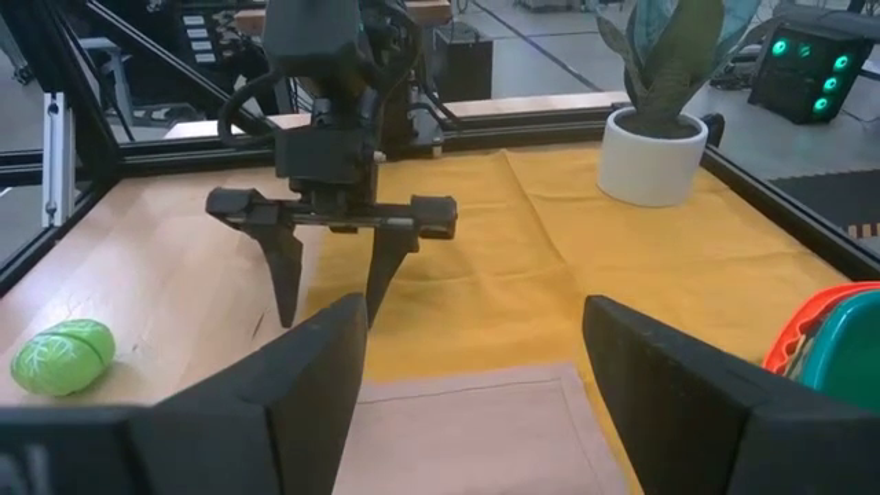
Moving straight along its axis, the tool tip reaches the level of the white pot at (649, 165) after 343 mm.
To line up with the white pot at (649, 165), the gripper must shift right.
